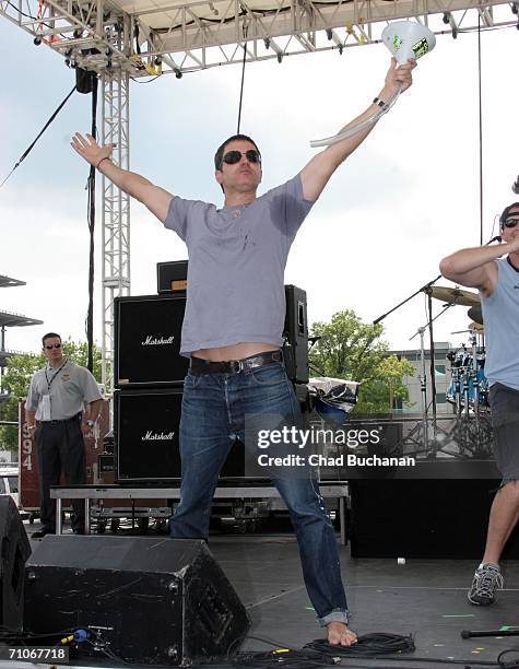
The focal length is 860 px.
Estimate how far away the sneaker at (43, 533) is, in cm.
680.9
